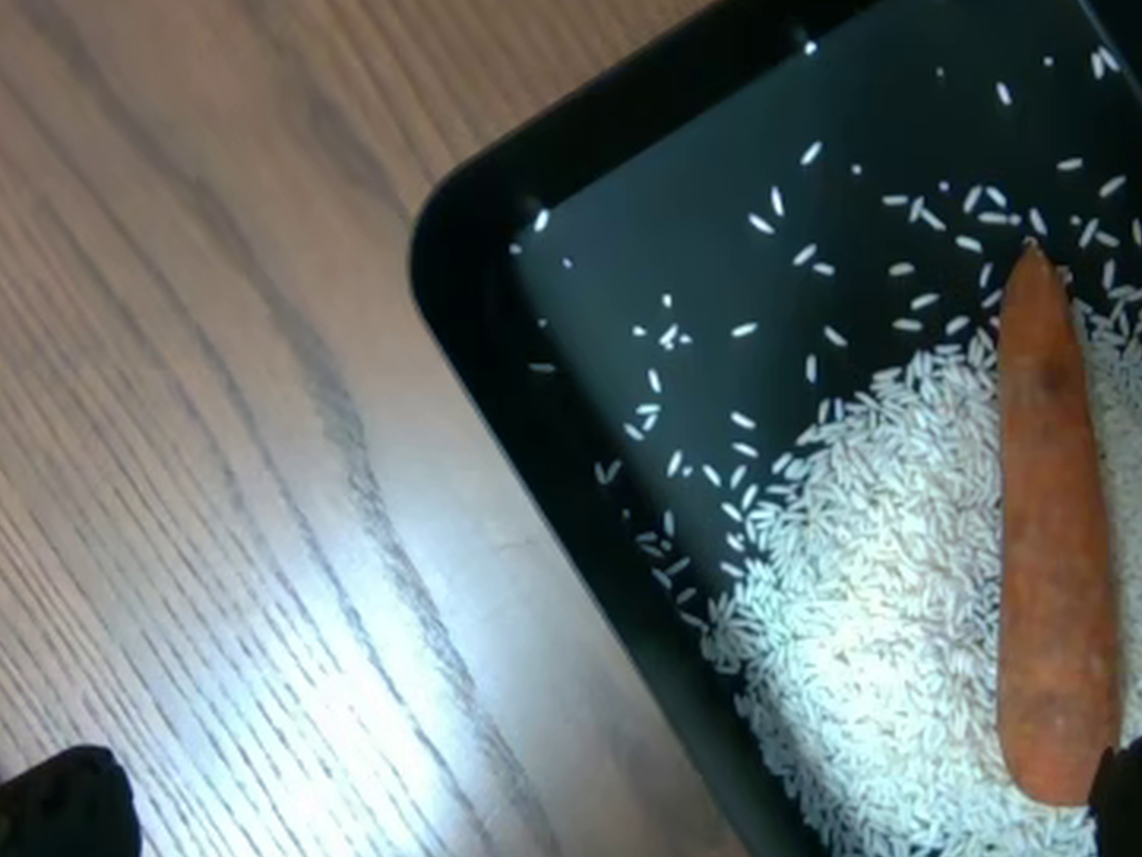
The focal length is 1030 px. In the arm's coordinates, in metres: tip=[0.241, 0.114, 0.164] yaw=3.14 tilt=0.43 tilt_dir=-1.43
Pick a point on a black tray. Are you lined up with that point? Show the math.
Black tray: at (653, 184)
Going straight down, the gripper lands at: (648, 547)
Gap right in the picture ~ 0.000 m
Gap up in the picture ~ 0.092 m
Picture right, in the arm's axes = (cos(yaw), sin(yaw)) = (cos(3.14), sin(3.14)) = (-1.000, 0.002)
Picture up, in the arm's axes = (-sin(yaw), cos(yaw)) = (-0.002, -1.000)
Move = gap right * picture right + gap up * picture up = 0.000 * (-1.000, 0.002) + 0.092 * (-0.002, -1.000) = (0.000, -0.092) m
New position = tip + move = (0.241, 0.114) + (0.000, -0.092) = (0.241, 0.022) m
Length of the move = sqrt(0.000**2 + (-0.092)**2) = 0.092 m
Lined up (within 0.02 m)? 0.092 >= 0.02, so no
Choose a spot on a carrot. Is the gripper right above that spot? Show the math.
Carrot: at (1061, 621)
Going straight down, the gripper lands at: (648, 547)
Gap right in the picture ~ 0.094 m
Gap up in the picture ~ -0.012 m
Picture right, in the arm's axes = (cos(yaw), sin(yaw)) = (cos(3.14), sin(3.14)) = (-1.000, 0.002)
Picture up, in the arm's axes = (-sin(yaw), cos(yaw)) = (-0.002, -1.000)
Move = gap right * picture right + gap up * picture up = 0.094 * (-1.000, 0.002) + (-0.012) * (-0.002, -1.000) = (-0.094, 0.012) m
New position = tip + move = (0.241, 0.114) + (-0.094, 0.012) = (0.147, 0.126) m
Length of the move = sqrt((-0.094)**2 + 0.012**2) = 0.095 m
Lined up (within 0.02 m)? 0.095 >= 0.02, so no
